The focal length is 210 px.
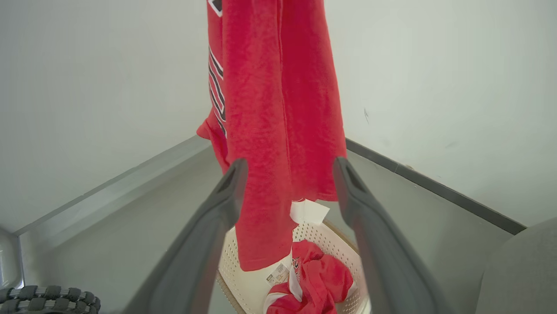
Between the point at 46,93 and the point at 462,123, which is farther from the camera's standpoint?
the point at 462,123

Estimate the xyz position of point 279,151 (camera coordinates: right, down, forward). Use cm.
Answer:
(-0.1, -1.8, 17.1)

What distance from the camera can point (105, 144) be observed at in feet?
2.154

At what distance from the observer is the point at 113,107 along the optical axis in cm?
62.7

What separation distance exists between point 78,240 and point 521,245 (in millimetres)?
1181

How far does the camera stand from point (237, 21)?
0.147 m

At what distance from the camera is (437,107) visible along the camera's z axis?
24.44 inches

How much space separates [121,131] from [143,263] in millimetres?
413

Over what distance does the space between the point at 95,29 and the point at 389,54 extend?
0.802 metres

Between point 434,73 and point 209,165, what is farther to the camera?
point 209,165

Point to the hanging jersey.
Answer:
(279,87)

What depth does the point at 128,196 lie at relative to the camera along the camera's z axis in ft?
2.621

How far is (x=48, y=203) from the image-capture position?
0.581 m

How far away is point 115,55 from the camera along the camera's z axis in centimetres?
57.4

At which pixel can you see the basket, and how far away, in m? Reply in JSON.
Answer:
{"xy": [256, 279], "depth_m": 0.584}

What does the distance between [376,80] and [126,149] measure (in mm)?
852

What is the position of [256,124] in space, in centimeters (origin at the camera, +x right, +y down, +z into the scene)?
(-1.8, -3.8, 16.4)

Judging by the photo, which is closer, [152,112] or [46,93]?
[46,93]

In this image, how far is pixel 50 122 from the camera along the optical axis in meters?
0.539
